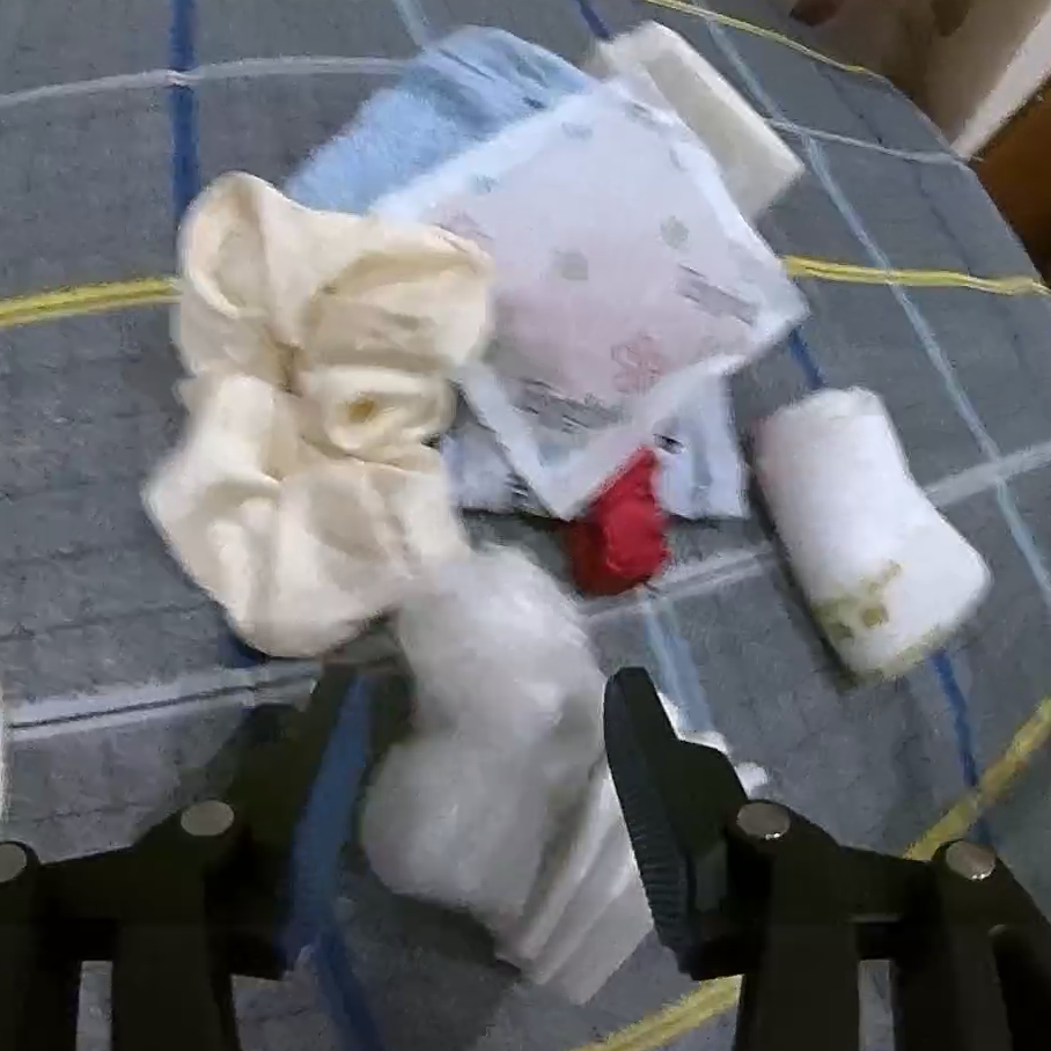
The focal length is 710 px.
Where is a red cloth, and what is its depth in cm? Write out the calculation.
Position in the image: (618, 534)
Endpoints: (595, 500), (663, 568)
Span in pixels = sqrt((663 - 595)**2 + (568 - 500)**2) = 96 px
Physical span ~ 2.4 cm
Depth = focal length * physical span / span in pixels = 710 * 2.4 / 96 = 17.8 cm
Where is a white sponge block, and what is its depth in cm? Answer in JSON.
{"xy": [711, 111], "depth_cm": 17.4}
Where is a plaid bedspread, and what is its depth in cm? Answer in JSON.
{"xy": [57, 343], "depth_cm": 16.1}
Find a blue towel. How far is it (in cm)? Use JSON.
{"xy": [427, 123], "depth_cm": 16.8}
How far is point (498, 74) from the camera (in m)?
0.168
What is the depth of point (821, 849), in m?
0.067
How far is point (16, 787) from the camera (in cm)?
11.9
